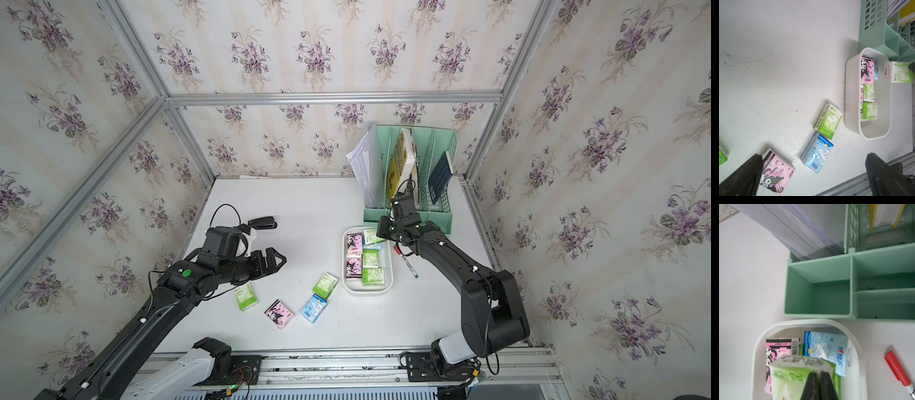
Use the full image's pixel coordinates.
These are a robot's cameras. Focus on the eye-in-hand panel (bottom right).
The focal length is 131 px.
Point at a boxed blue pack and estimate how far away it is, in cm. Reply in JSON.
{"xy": [826, 347], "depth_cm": 18.9}
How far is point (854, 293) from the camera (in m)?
0.151
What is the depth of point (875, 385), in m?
0.186
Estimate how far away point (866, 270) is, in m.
0.170
